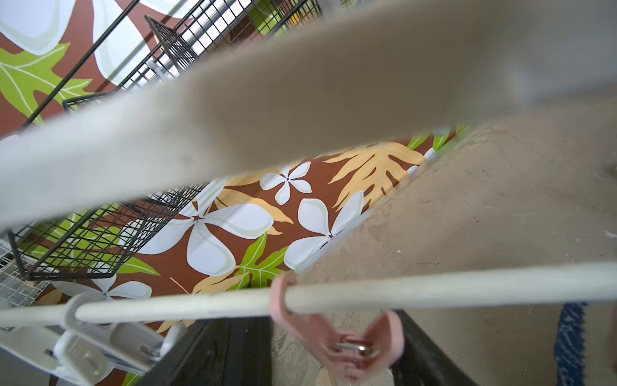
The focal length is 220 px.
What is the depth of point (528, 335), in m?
0.210
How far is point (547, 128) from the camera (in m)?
0.323
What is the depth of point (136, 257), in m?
0.394
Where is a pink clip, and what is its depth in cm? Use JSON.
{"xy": [376, 355], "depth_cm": 7.4}
